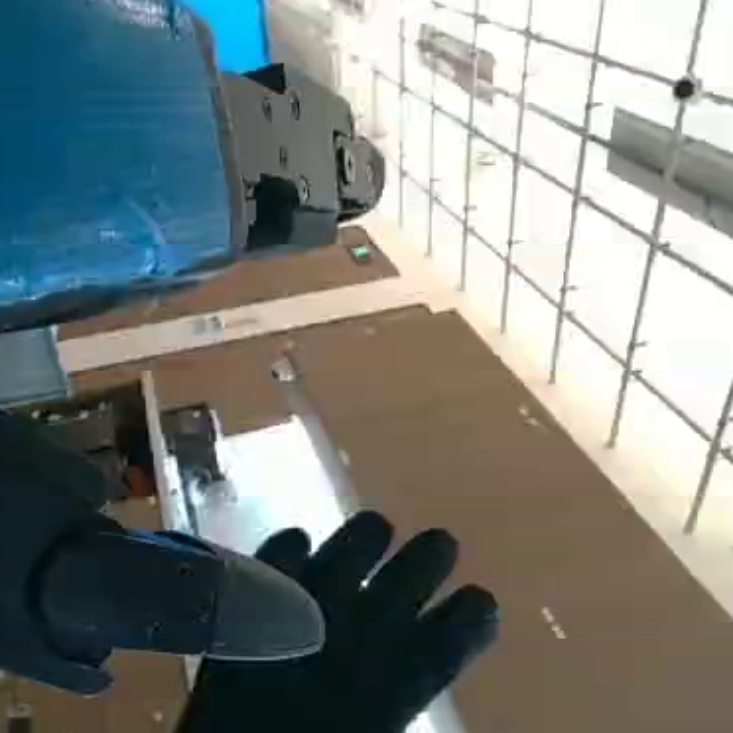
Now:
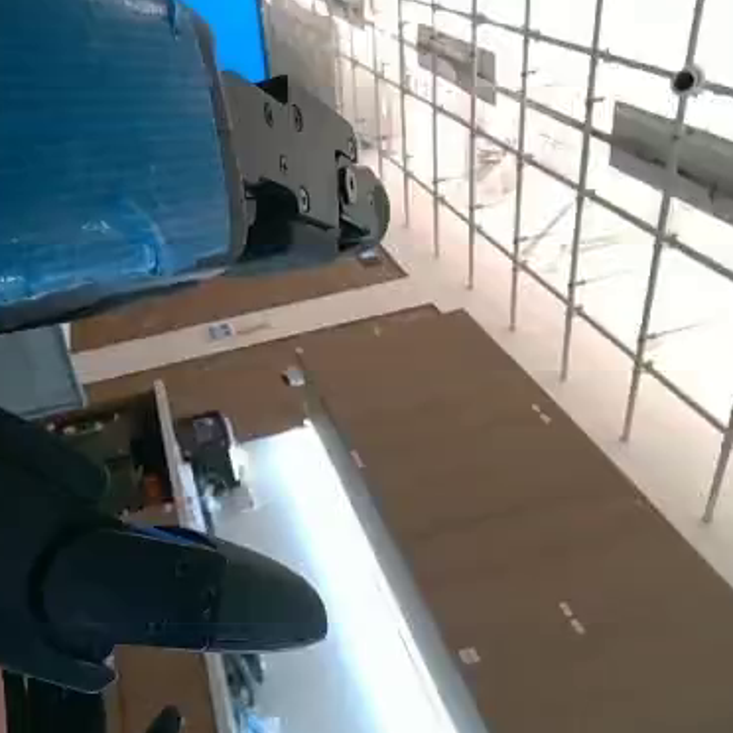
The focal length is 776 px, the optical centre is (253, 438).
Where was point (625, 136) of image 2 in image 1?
[624, 143]
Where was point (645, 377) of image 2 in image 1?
[633, 384]
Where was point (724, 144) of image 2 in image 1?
[721, 154]
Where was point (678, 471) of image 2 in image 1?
[663, 480]
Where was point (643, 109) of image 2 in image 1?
[642, 116]
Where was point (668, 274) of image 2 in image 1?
[660, 282]
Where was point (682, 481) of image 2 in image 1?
[666, 490]
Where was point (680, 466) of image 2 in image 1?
[665, 474]
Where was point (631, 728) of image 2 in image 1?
out of view
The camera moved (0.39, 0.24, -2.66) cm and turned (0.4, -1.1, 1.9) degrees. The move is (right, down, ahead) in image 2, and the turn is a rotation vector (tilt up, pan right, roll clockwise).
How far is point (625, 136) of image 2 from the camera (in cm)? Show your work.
Same point in image 1: (624, 143)
Lens distortion: small
Corrected for the turn = (624, 143) rotated by (-0.4, 1.1, -1.9) degrees = (631, 134)
Parallax in x = 631 - 625 = 6 px, too small to triangulate
Depth ≈ 300.0 cm
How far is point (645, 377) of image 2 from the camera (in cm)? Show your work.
Same point in image 1: (633, 384)
Lens distortion: small
Corrected for the turn = (633, 384) rotated by (-0.4, 1.1, -1.9) degrees = (650, 376)
Parallax in x = 650 - 645 = 5 px, too small to triangulate
Depth ≈ 329.8 cm
